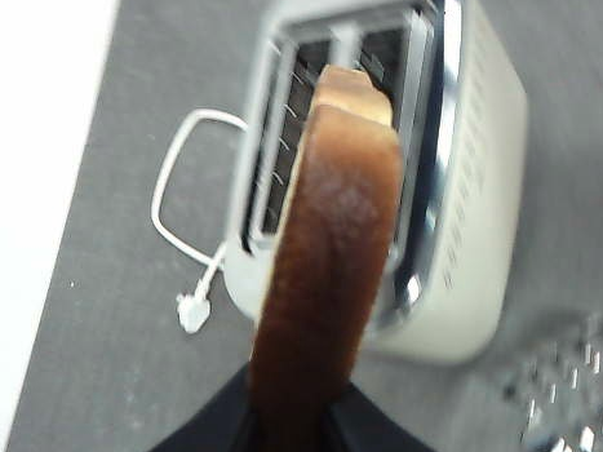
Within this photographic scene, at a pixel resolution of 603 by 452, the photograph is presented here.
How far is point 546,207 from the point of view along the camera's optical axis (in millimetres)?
481

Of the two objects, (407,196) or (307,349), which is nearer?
(307,349)

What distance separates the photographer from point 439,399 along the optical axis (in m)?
0.484

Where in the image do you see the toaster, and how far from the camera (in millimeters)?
(483, 184), 392 millimeters

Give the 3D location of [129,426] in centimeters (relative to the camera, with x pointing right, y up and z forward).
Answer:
(-19.5, -22.8, 65.4)

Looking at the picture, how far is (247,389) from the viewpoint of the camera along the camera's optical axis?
0.105m

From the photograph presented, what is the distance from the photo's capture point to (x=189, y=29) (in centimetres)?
77.7

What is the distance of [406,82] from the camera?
36.6 cm

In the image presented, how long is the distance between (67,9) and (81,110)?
0.443ft

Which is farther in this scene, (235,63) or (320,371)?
(235,63)

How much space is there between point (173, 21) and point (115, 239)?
0.303 meters

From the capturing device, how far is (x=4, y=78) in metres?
0.744

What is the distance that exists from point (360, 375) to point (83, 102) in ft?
1.884

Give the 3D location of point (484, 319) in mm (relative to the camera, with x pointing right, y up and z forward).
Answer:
(136, -69, 435)

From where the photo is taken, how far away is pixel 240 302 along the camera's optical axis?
0.394 metres

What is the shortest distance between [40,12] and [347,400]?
2.717ft

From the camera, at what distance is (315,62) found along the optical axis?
44.3 centimetres

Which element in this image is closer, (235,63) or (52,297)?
(235,63)
